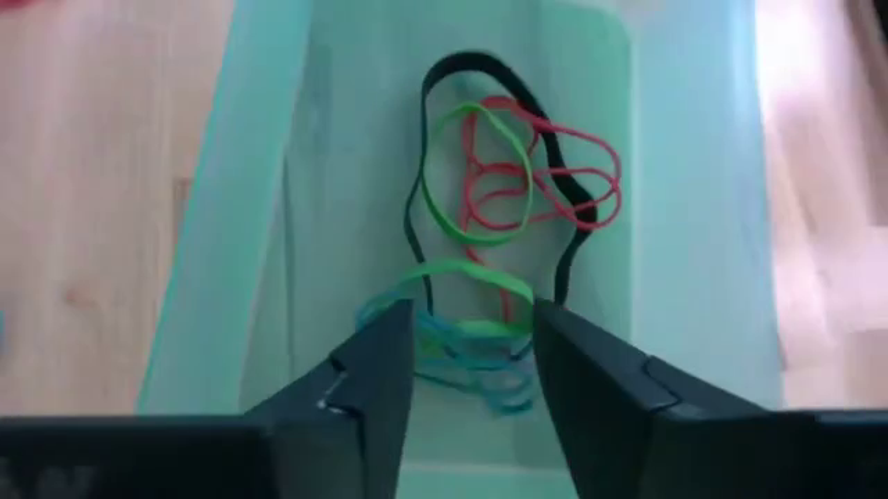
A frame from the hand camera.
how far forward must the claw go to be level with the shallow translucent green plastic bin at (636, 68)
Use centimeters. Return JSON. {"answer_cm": 16.2}
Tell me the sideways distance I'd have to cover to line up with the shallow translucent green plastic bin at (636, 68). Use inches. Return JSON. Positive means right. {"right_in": 3.6}
